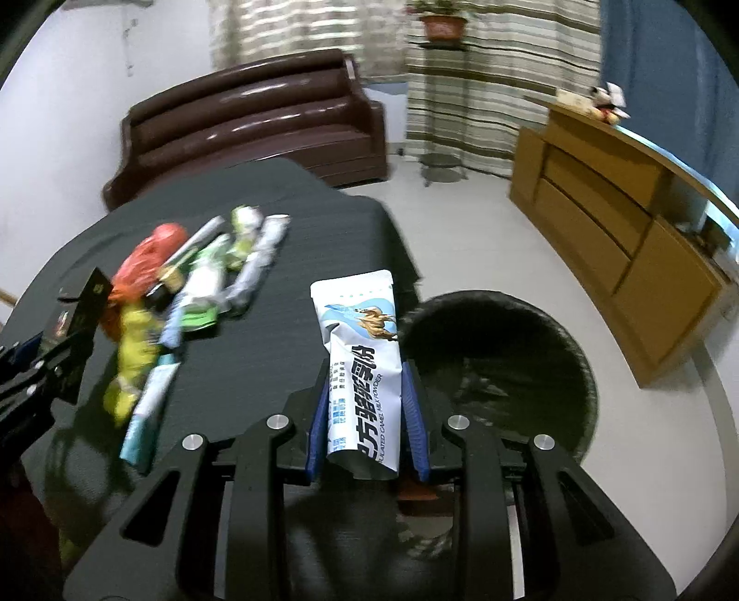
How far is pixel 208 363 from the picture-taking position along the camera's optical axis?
0.515 ft

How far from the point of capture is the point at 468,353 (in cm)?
35.5

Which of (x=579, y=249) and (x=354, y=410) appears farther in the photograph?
(x=579, y=249)

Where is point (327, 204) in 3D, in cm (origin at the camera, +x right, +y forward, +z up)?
(-4.6, 29.1, 10.2)

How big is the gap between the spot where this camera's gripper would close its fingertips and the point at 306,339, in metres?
0.056

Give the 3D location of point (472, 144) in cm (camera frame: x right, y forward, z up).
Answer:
(70.6, 166.5, 107.3)

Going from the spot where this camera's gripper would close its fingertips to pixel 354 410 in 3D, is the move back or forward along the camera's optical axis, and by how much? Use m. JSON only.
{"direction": "back", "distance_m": 0.042}

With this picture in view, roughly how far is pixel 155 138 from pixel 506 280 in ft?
7.890

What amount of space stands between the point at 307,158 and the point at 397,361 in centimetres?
166.8

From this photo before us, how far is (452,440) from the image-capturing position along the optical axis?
0.071 m

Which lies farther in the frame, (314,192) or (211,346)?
(314,192)

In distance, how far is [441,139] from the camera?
1.731 meters

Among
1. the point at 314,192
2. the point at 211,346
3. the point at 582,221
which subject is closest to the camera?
the point at 211,346

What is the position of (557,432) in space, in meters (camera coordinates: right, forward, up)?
(0.200, 0.232, -0.142)

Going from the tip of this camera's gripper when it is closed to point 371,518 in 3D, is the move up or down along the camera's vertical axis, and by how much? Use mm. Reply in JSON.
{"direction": "down", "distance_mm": 60}

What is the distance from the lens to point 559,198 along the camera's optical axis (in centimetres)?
101.4

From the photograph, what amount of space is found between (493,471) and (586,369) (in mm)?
277

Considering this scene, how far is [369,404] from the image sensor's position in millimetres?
93

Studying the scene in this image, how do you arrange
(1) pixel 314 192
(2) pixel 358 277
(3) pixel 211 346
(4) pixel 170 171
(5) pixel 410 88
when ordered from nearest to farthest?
(2) pixel 358 277 → (3) pixel 211 346 → (1) pixel 314 192 → (4) pixel 170 171 → (5) pixel 410 88

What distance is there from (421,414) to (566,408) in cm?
27.2

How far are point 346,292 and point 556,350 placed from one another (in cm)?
28.1

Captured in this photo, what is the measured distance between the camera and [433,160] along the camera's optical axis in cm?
165.1

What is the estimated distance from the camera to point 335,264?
21.6 cm

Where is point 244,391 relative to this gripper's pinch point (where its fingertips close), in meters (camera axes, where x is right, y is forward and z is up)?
(-0.071, 0.013, -0.015)

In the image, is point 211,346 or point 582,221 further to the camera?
point 582,221

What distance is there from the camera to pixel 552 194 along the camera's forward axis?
106.5 cm

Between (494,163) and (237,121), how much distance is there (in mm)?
1848
